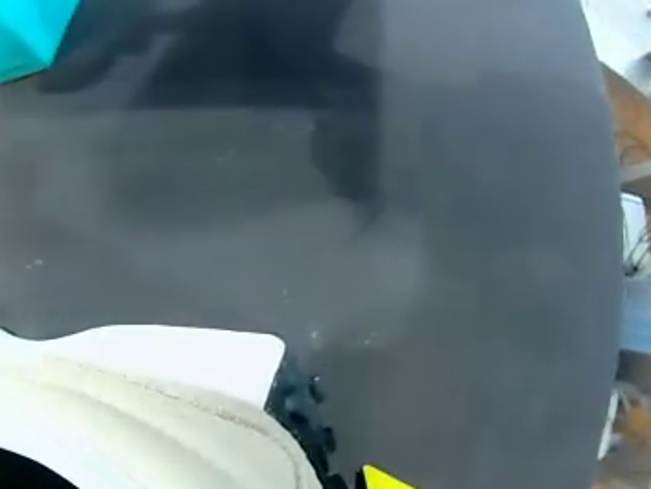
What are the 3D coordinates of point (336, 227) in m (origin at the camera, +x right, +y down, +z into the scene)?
(0.009, -0.014, 0.322)

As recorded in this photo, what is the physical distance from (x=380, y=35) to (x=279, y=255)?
0.799 feet

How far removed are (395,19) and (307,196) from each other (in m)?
0.22

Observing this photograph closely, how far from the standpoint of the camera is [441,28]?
363 mm

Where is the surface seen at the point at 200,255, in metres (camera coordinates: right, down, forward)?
(-0.102, 0.007, 0.309)

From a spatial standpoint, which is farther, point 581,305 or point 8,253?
point 581,305

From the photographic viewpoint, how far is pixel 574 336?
33.2cm

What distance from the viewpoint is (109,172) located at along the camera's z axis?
31.1 centimetres

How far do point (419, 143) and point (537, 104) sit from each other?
0.523 ft

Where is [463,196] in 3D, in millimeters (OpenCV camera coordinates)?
(124, -47, 338)

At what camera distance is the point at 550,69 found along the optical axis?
0.37m

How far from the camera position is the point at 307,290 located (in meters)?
0.31

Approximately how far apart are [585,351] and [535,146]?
0.22m

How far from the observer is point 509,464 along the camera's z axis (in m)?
0.31

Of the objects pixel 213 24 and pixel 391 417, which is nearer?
pixel 391 417

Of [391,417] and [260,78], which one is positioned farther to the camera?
[260,78]

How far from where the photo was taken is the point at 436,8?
367 mm

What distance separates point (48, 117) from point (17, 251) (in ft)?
0.46

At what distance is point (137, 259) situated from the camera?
0.996 ft

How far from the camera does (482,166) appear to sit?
0.34 meters

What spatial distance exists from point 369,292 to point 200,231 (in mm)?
149
